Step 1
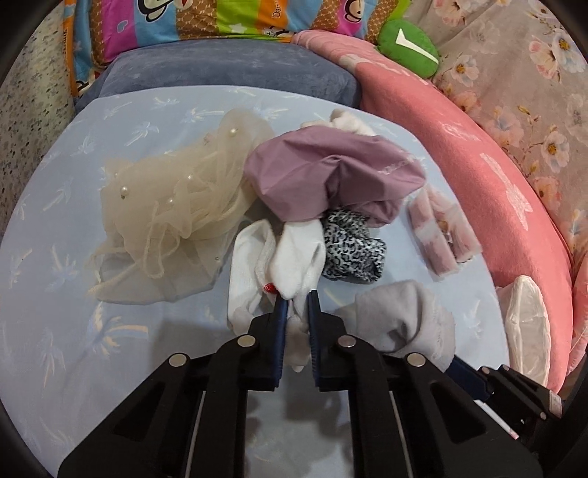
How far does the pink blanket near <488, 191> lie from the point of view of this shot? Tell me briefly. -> Estimated at 0.338 m.
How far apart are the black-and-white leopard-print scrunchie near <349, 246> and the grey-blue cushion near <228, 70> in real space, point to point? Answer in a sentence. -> That's roughly 0.470 m.
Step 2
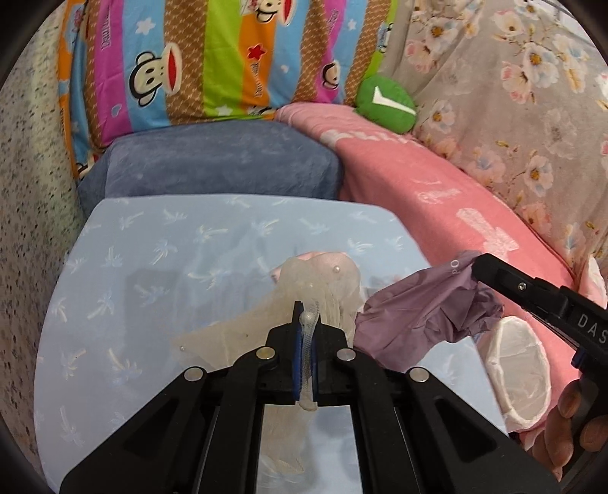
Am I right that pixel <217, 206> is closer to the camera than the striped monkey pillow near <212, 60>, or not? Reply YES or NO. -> YES
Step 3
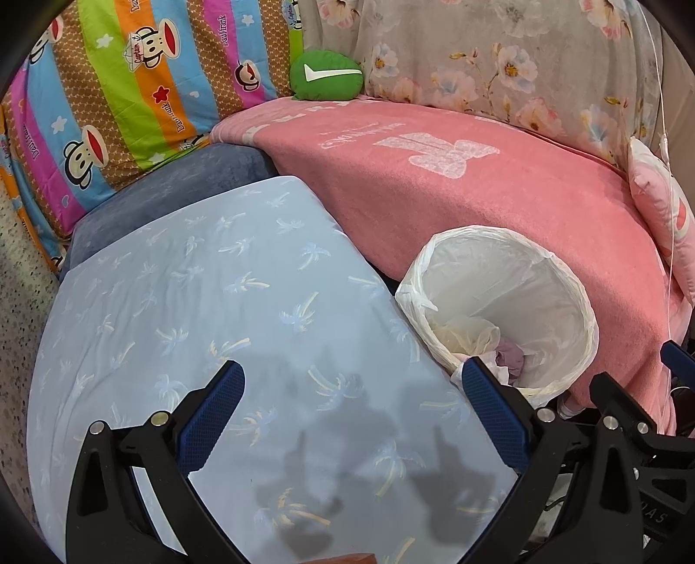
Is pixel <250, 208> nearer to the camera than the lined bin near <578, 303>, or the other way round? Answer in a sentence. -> It's the lined bin near <578, 303>.
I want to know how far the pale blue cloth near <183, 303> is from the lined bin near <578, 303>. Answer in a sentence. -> They're about 0.510 m apart.
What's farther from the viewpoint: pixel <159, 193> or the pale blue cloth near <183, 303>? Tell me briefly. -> Farther: pixel <159, 193>
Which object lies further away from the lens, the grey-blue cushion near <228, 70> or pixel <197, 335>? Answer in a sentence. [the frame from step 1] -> It would be the grey-blue cushion near <228, 70>.
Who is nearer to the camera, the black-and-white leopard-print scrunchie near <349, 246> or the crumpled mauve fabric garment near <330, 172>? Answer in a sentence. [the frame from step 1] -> The crumpled mauve fabric garment is nearer.
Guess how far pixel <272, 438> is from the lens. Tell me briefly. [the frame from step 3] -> Estimated at 0.187 m.
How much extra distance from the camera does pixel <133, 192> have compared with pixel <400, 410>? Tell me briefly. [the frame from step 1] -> 0.036 m more distance.
